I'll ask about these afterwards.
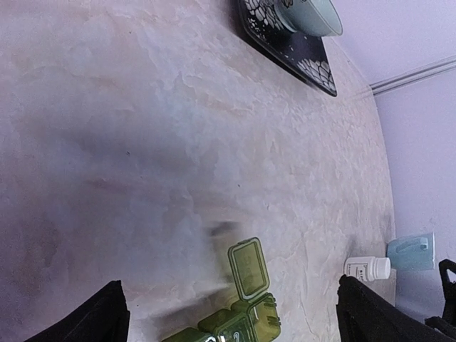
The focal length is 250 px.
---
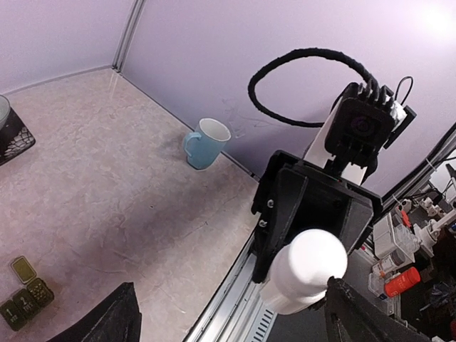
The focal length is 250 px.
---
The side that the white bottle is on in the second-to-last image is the right.
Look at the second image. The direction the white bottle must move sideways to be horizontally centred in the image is left.
